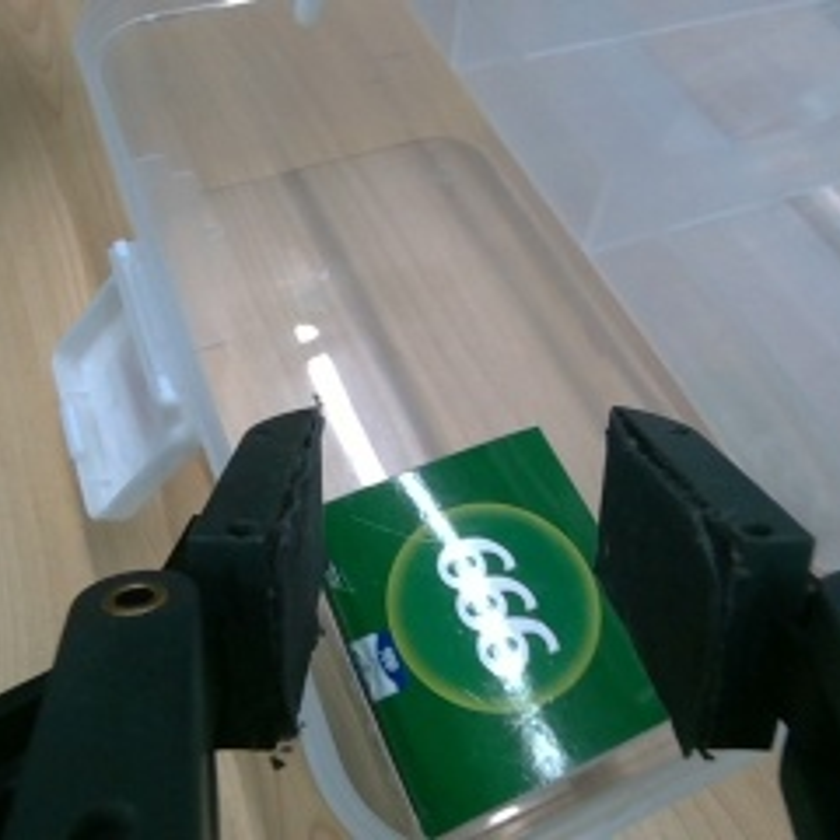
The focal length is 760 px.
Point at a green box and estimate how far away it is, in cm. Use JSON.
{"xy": [491, 656], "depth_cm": 18.5}
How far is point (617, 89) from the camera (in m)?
0.438
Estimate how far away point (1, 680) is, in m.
0.249
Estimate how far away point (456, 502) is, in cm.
20.6
